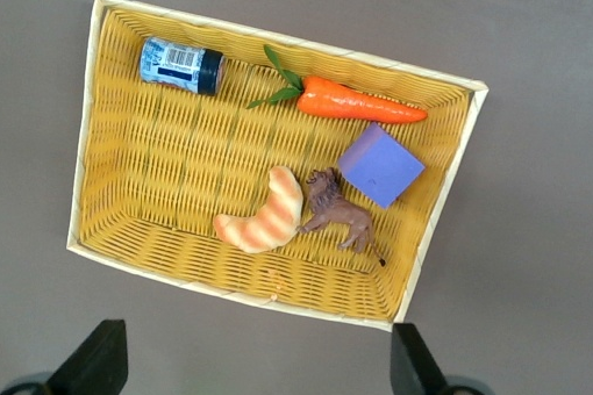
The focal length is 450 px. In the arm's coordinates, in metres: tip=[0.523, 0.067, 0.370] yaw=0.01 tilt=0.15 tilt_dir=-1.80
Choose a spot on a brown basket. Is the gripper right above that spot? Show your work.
Brown basket: pixel (172, 158)
Where the gripper would land: (291, 139)
Offset right in the image ≈ -0.140 m
Offset up in the image ≈ -0.023 m
Image right, in the arm's axes = (cos(yaw), sin(yaw)) = (cos(0.01), sin(0.01)) = (1.000, 0.010)
Image up, in the arm's axes = (-sin(yaw), cos(yaw)) = (-0.010, 1.000)
Move = offset right × image right + offset up × image up = -0.140 × (1.000, 0.010) + (-0.023) × (-0.010, 1.000) = (-0.140, -0.024) m
New position = tip + move = (0.523, 0.067) + (-0.140, -0.024) = (0.383, 0.043) m
Distance to move = √((-0.140)² + (-0.024)²) = 0.142 m
Lined up (within 0.02 m)? 0.142 ≥ 0.02, so no
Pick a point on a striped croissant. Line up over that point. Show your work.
Striped croissant: pixel (263, 231)
Where the gripper would land: (291, 139)
Offset right in the image ≈ -0.033 m
Offset up in the image ≈ -0.100 m
Image right, in the arm's axes = (cos(yaw), sin(yaw)) = (cos(0.01), sin(0.01)) = (1.000, 0.010)
Image up, in the arm's axes = (-sin(yaw), cos(yaw)) = (-0.010, 1.000)
Move = offset right × image right + offset up × image up = -0.033 × (1.000, 0.010) + (-0.100) × (-0.010, 1.000) = (-0.032, -0.100) m
New position = tip + move = (0.523, 0.067) + (-0.032, -0.100) = (0.491, -0.033) m
Distance to move = √((-0.032)² + (-0.100)²) = 0.105 m
Lined up before moving (within 0.02 m)? 0.105 ≥ 0.02, so no
